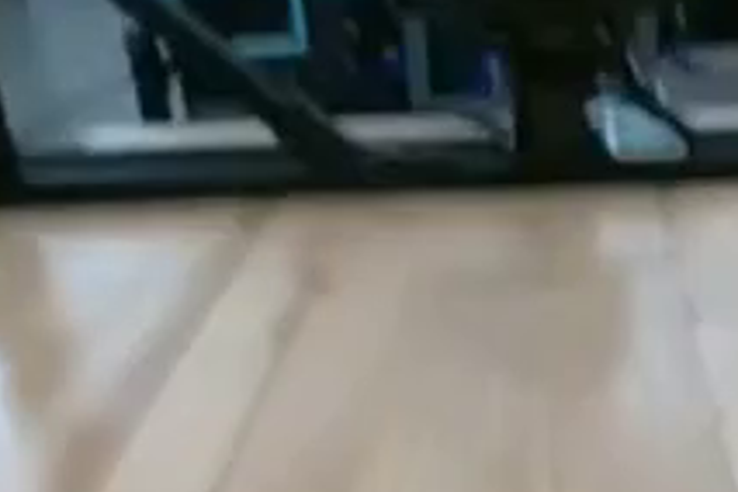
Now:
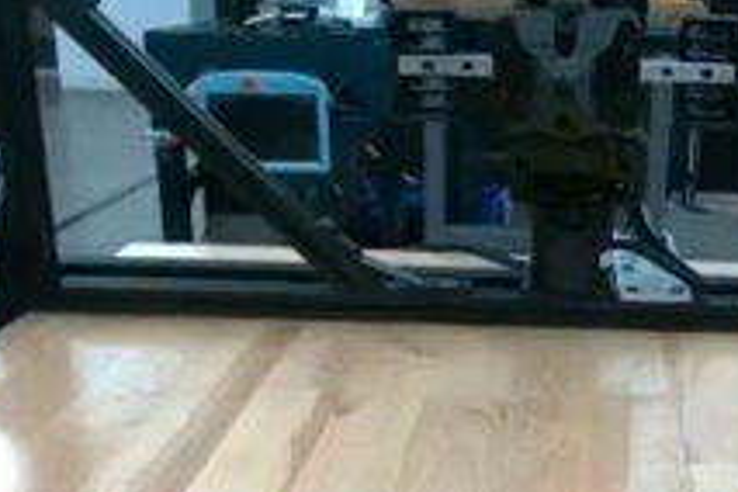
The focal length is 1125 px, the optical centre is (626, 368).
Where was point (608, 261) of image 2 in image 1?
[597, 119]
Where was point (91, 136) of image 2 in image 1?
[67, 36]
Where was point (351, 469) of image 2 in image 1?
[338, 352]
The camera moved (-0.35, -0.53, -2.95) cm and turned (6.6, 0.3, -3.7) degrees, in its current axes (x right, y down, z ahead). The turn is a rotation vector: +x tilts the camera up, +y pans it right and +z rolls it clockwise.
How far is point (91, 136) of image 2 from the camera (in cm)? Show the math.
In image 1: (67, 36)
Lens distortion: small
Without the rotation = (67, 36) rotated by (-6.6, -0.3, 3.7) degrees = (94, 138)
Parallax in x = 94 - 91 = 3 px, too small to triangulate
Depth: about 405.0 cm
